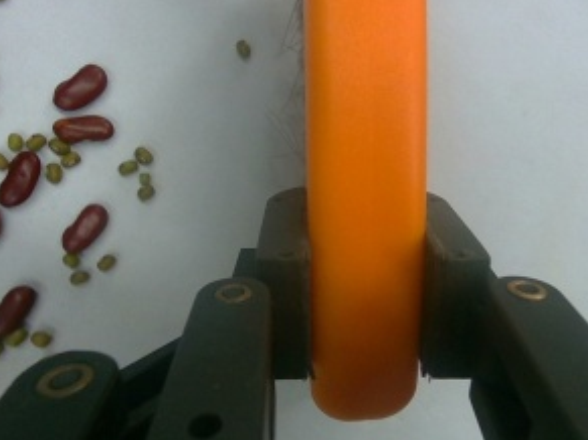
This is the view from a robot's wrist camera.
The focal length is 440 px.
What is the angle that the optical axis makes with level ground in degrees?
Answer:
Approximately 73°.
